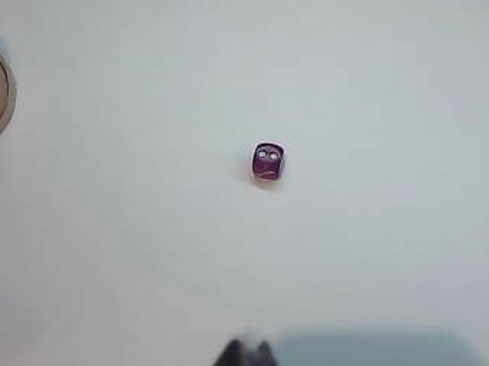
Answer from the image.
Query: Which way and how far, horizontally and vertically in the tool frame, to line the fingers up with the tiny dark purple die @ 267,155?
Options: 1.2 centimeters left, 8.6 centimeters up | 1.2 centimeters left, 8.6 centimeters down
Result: 1.2 centimeters left, 8.6 centimeters down
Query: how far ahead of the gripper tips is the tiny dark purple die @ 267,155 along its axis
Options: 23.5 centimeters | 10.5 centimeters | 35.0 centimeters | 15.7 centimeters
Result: 15.7 centimeters
